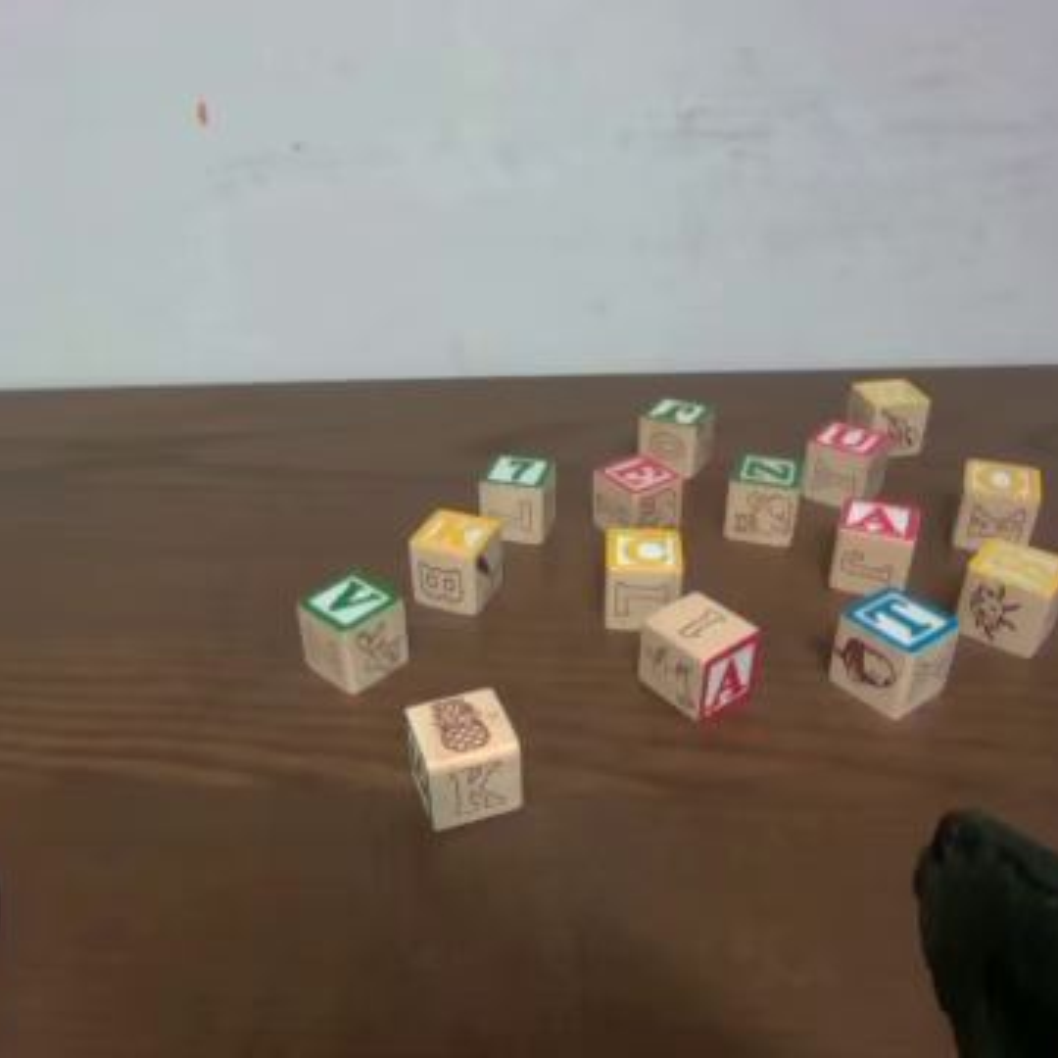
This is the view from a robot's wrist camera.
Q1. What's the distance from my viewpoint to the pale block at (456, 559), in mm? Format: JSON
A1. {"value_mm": 389}

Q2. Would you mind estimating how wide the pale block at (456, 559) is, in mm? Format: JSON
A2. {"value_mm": 39}

